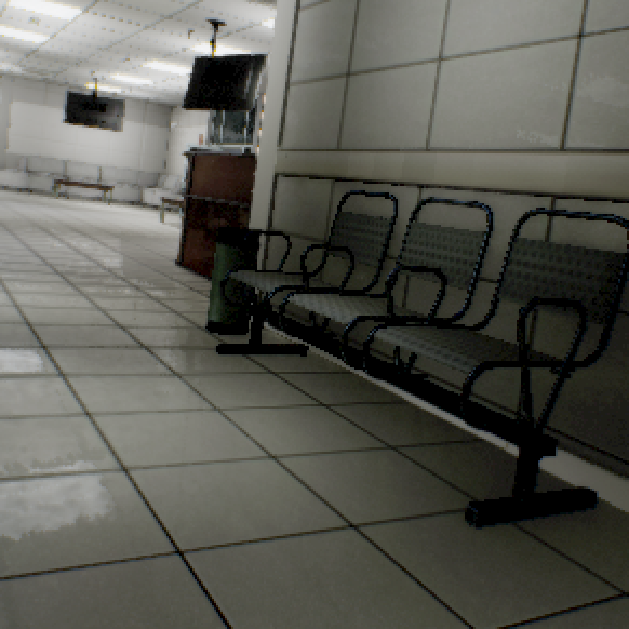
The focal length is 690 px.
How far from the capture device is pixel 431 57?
10.7 ft

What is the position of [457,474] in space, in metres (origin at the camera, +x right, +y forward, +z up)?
(0.50, 2.45, -0.55)

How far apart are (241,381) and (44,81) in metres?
19.5

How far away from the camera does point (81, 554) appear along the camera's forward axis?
1635 millimetres

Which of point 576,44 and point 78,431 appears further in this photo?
point 576,44

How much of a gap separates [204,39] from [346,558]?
36.0 ft

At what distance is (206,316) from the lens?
4736mm

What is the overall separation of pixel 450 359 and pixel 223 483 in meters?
0.78

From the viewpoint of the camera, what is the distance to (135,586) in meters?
1.54

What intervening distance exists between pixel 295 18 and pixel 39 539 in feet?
12.3

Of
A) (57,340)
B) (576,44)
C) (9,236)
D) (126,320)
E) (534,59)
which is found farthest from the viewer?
(9,236)

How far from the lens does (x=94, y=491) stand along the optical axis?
6.40ft

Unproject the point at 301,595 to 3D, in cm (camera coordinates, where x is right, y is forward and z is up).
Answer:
(-3, 159, -62)

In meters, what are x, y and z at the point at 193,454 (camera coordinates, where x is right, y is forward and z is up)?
(-0.39, 2.30, -0.45)

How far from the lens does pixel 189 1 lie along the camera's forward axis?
29.4ft

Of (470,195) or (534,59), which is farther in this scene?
(470,195)

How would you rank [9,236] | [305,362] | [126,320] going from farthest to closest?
[9,236]
[126,320]
[305,362]

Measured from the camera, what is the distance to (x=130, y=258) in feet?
24.6

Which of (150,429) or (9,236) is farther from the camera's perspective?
(9,236)

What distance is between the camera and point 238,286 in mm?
4183

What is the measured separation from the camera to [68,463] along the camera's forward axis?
6.92 ft

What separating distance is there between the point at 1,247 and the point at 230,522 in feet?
19.5

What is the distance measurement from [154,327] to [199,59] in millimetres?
7552
